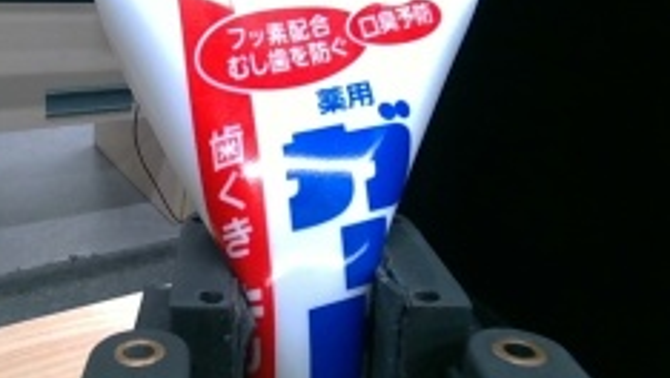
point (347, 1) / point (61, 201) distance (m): 1.8
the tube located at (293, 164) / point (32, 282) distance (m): 1.5
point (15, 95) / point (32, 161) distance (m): 0.7
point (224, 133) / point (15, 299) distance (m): 1.4
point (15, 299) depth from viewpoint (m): 1.3
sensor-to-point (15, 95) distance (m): 1.3
